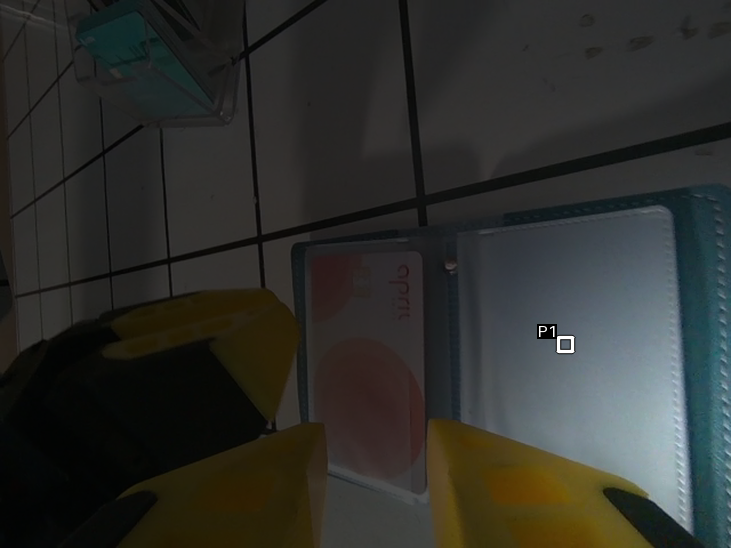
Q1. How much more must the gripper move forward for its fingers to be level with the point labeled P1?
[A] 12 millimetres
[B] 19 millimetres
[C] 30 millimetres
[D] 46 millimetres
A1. [D] 46 millimetres

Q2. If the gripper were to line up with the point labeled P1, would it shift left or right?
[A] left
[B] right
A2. [B] right

